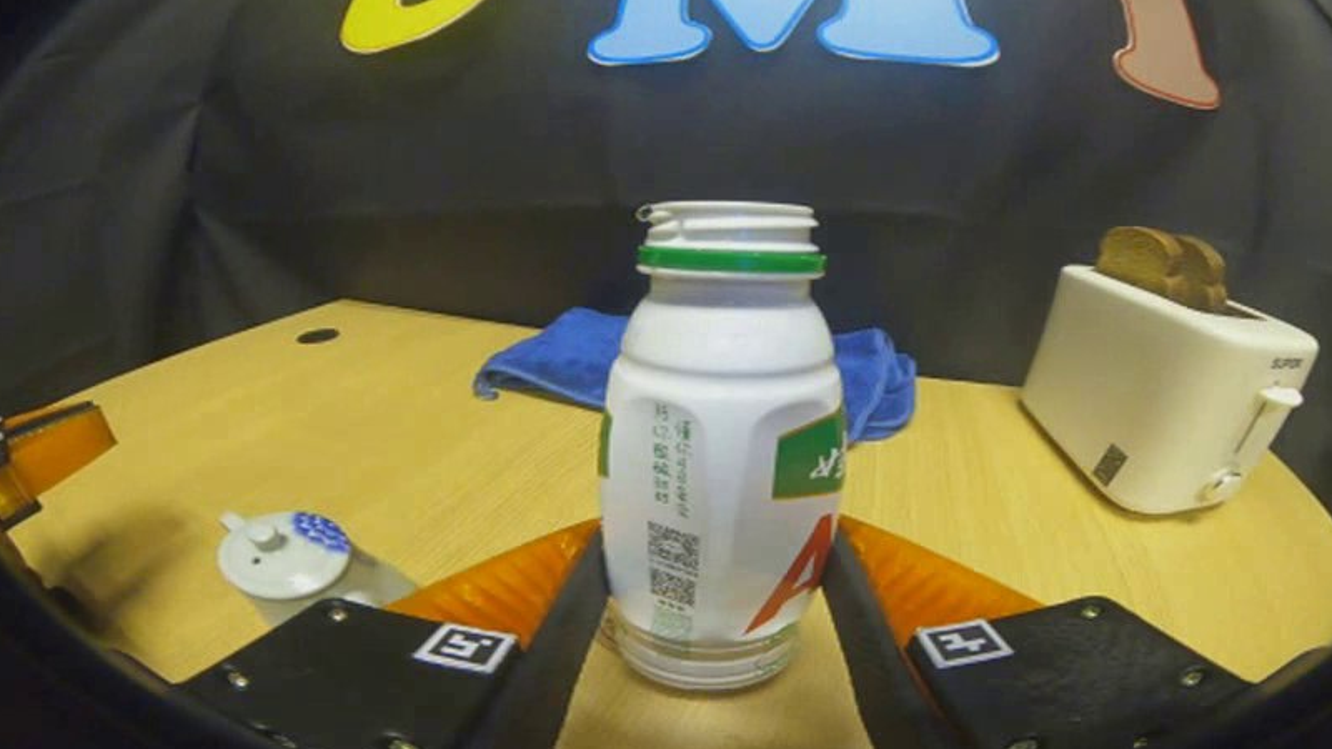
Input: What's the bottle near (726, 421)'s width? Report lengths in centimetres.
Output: 5.3 cm
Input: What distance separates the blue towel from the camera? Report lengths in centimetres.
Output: About 42.7 cm from the camera.
